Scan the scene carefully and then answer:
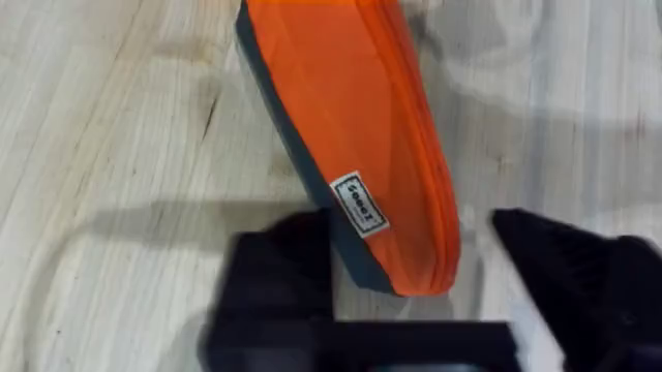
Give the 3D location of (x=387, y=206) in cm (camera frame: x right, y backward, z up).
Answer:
(2.9, -18.7, -0.8)

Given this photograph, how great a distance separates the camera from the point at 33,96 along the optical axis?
0.749 ft

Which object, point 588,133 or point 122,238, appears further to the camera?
point 588,133

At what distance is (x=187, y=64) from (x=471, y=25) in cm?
22.0

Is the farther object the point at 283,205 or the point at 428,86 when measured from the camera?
the point at 428,86

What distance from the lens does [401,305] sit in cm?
24.9

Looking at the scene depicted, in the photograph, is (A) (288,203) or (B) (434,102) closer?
(A) (288,203)

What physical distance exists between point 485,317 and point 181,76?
0.262m

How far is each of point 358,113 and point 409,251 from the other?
0.242 ft

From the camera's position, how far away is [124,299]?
218mm

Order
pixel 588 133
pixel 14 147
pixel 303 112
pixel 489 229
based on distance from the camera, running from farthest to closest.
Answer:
pixel 588 133 → pixel 489 229 → pixel 14 147 → pixel 303 112

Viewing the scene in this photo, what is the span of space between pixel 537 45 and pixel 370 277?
244 millimetres

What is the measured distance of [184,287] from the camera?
22.5cm

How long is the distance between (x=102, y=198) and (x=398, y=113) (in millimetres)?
180

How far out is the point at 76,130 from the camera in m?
0.230

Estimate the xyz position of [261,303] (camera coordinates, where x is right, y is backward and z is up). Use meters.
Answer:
(-0.023, -0.129, -0.039)

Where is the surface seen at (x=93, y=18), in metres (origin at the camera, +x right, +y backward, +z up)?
(-0.152, -0.244, 0.112)

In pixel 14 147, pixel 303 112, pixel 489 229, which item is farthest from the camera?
pixel 489 229

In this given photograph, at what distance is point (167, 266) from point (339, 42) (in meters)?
0.161

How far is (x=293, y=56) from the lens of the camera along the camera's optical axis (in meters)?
0.194

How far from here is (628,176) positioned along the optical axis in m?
0.306

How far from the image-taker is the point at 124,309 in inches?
8.55

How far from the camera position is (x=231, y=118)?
250 mm
